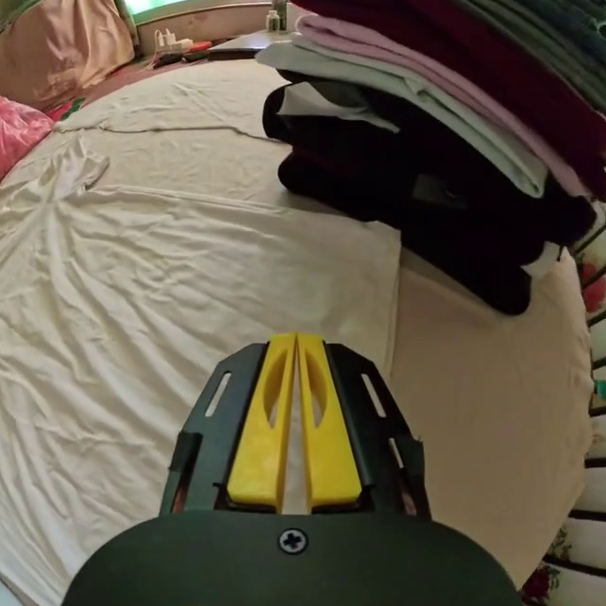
**Question:** The point at [502, 505] is how far from the camera (mm)?
**Answer:** 173

**Question:** Which is nearer to the camera, would you say: the point at [492, 425] or the point at [93, 495]?
**Answer:** point at [93, 495]

**Question:** Depth reading at the point at [351, 280] (mm)?
**Answer:** 269

